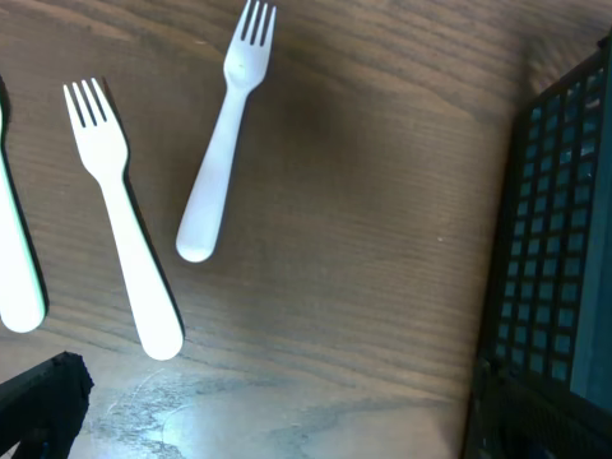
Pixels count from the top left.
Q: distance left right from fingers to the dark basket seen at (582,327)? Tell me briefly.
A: About 5.3 inches right, I think.
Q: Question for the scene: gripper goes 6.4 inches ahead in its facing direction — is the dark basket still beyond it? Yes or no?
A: No.
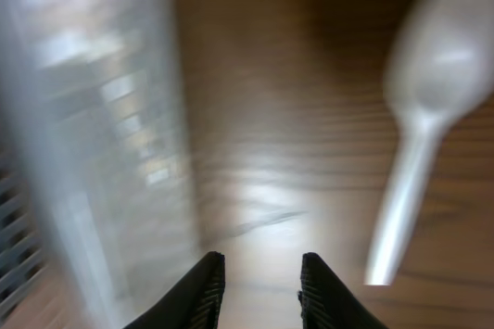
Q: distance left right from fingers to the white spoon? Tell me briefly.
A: About 3.3 inches right, I think.
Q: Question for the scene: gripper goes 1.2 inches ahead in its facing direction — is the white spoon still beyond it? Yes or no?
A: Yes.
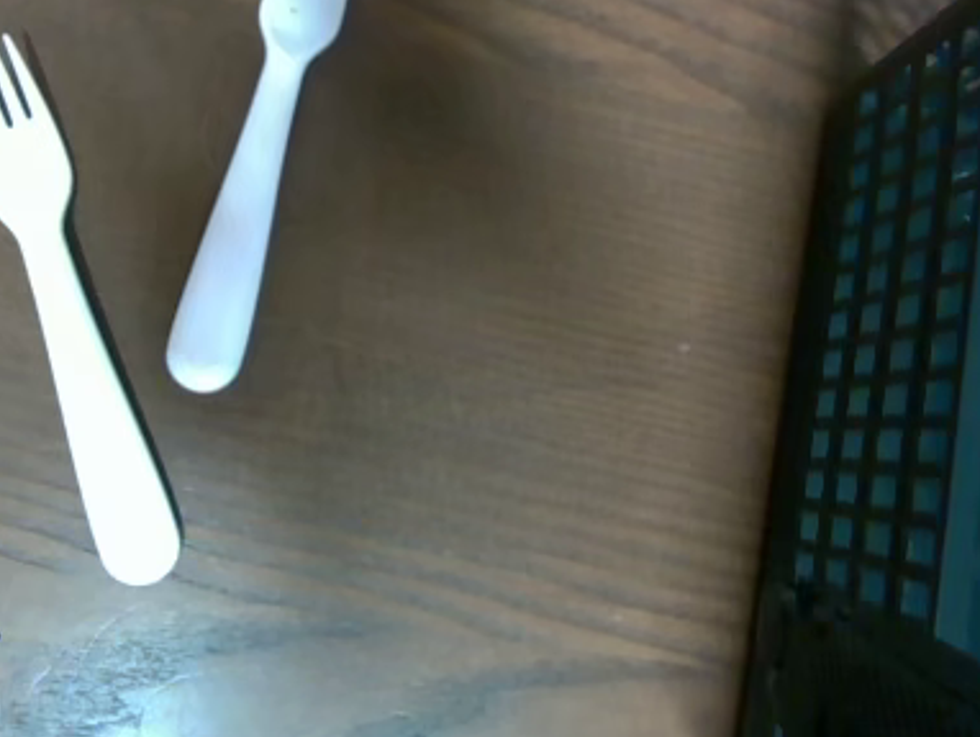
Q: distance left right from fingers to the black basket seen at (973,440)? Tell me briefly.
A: About 5.4 inches right, I think.
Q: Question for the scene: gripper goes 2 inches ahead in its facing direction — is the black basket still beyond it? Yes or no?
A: Yes.
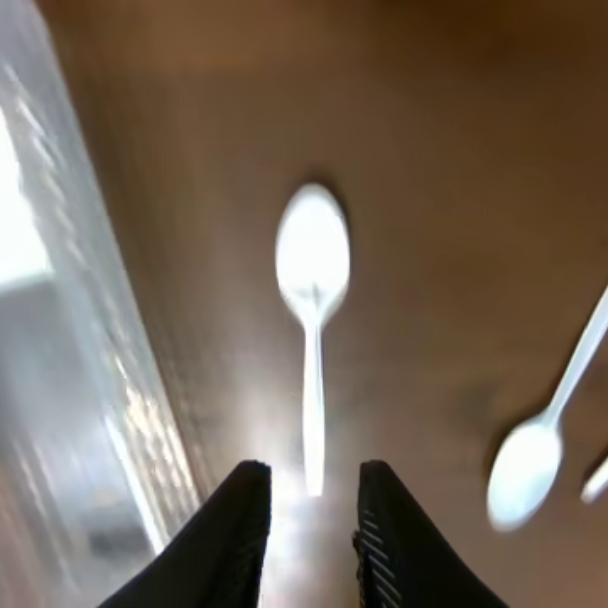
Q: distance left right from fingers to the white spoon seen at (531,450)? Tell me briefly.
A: About 4.8 inches right, I think.
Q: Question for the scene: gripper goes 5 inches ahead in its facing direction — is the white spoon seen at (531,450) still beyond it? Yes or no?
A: Yes.
